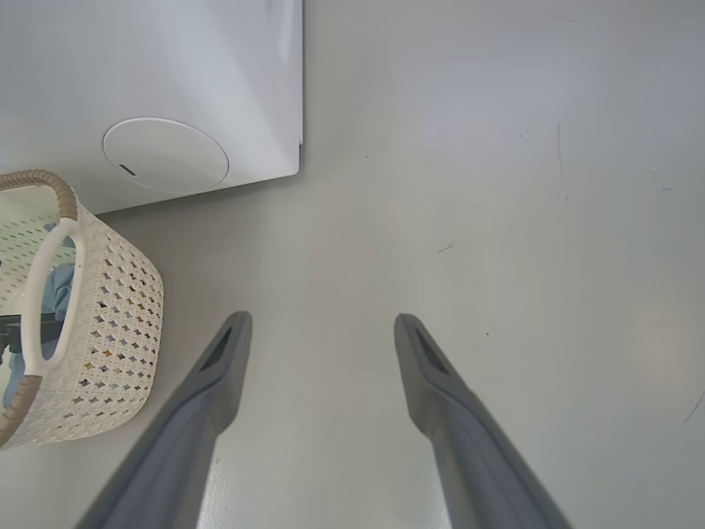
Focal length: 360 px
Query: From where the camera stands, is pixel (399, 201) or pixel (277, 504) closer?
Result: pixel (277, 504)
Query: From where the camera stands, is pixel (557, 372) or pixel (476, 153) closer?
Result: pixel (557, 372)
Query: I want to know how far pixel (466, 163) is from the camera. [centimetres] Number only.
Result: 34.1
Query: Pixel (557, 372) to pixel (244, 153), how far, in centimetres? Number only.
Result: 30.5
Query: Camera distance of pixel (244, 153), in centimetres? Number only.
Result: 31.5
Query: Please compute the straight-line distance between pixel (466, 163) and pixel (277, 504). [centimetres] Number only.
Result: 33.1
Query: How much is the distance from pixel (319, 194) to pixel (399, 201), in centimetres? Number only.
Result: 8.0
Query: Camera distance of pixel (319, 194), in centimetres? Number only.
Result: 36.0
